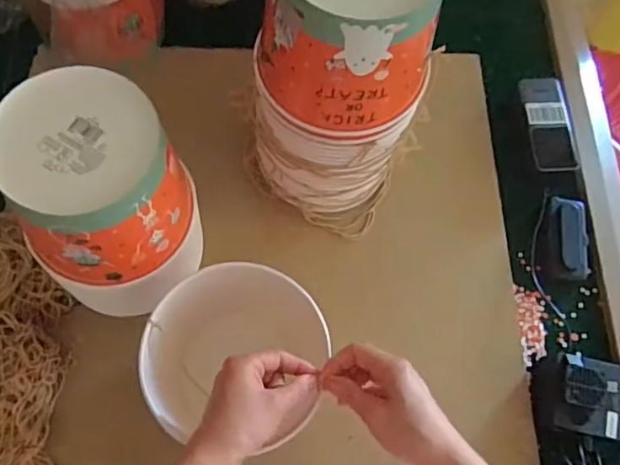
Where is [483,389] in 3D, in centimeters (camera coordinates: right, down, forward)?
(19.0, 17.3, 63.7)

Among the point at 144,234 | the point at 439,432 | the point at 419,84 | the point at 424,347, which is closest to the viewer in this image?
the point at 439,432

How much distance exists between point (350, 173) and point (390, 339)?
0.203 m

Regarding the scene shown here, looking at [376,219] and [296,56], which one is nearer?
[296,56]

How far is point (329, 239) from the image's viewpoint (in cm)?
67.8

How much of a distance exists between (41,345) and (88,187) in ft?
0.752

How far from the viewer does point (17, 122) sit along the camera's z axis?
1.392 feet

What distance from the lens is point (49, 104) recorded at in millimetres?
433

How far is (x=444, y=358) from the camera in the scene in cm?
65.0

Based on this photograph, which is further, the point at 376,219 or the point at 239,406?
the point at 376,219

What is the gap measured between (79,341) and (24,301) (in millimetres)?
72

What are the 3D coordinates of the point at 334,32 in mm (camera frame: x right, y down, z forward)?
(17, -145, 409)

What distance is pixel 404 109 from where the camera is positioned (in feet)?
1.726

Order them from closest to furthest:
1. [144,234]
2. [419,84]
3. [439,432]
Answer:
[439,432], [144,234], [419,84]

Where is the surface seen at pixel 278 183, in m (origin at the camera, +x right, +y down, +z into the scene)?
(-0.037, -0.056, 0.647)

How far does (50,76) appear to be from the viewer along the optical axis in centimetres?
43.0

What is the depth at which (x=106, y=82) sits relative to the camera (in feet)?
1.447

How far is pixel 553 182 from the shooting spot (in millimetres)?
761

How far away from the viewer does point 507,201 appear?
0.712 metres

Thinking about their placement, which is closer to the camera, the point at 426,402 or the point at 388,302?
the point at 426,402

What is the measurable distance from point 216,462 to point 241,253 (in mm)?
296

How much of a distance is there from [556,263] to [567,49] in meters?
0.324

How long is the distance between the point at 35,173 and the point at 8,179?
0.064ft
